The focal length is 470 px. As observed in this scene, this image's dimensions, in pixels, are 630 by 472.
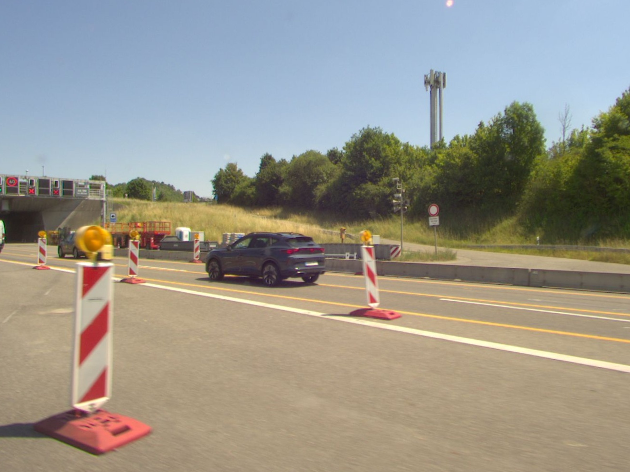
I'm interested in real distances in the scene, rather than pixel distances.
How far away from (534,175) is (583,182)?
24.0 feet

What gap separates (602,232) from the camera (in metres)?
31.9

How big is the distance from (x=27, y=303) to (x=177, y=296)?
3.01 meters

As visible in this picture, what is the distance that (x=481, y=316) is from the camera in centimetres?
862

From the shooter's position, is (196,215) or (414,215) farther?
(196,215)

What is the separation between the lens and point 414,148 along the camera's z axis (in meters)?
64.9

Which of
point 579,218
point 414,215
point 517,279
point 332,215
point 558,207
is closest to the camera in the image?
point 517,279

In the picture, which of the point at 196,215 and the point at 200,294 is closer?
the point at 200,294

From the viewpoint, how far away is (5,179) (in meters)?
62.8

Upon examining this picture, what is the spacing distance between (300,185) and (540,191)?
127 ft

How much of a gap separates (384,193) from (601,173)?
23975 millimetres

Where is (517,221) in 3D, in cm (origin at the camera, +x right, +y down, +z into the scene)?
(1742, -125, 3985)

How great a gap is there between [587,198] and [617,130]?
5.10m

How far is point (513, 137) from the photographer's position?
41820 millimetres

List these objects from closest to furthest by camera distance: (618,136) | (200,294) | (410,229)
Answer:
(200,294) → (618,136) → (410,229)

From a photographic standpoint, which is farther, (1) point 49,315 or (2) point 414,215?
(2) point 414,215

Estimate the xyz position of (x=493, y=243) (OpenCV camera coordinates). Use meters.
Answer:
(14.88, 0.56, 38.51)

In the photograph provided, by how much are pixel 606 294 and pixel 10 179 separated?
2764 inches

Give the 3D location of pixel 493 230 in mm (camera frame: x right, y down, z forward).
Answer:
(15402, -457, 39863)

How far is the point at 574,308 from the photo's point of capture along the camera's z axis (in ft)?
32.0

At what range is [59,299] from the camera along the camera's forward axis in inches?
419

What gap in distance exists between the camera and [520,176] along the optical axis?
41.8 meters

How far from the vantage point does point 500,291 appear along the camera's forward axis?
1293 cm
